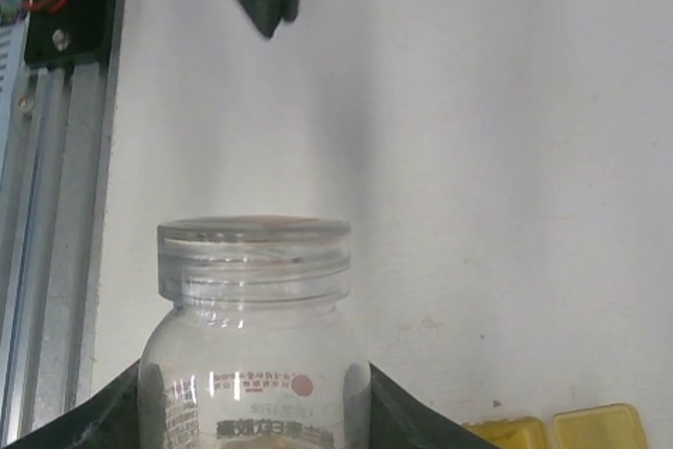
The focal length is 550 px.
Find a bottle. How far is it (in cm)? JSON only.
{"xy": [254, 377], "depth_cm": 10.0}
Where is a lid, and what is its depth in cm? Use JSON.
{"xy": [236, 260], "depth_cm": 9.6}
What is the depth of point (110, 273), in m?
0.355
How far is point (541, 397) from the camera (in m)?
0.274
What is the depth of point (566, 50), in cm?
32.2
